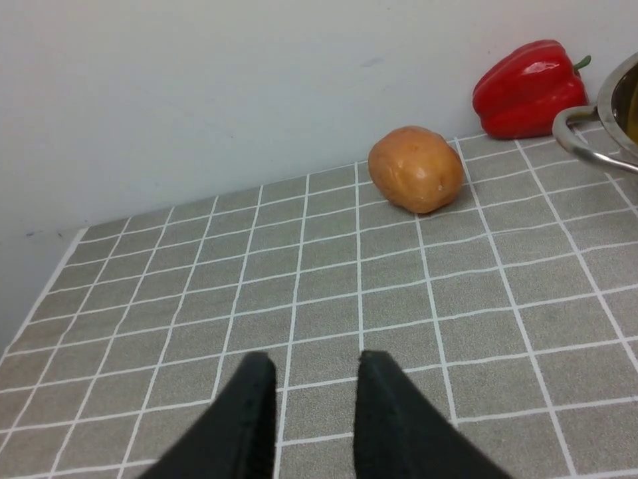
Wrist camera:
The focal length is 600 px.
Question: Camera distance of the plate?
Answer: No plate in view, so I can't say.

